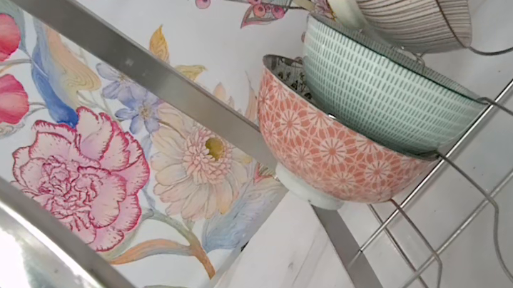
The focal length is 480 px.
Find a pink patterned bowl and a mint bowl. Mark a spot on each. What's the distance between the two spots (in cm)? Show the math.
Pink patterned bowl: at (339, 152), depth: about 24.2 cm
Mint bowl: at (384, 93), depth: about 23.6 cm
Offset in the image plane: about 3.5 cm
Depth offset = 24.2 - 23.6 = 0.6 cm
Distance = sqrt(offset in the image plane^2 + depth offset^2) = sqrt(3.5^2 + 0.6^2) = 3.6 cm
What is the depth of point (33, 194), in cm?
47.1
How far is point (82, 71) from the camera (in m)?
0.438
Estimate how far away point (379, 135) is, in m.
0.248
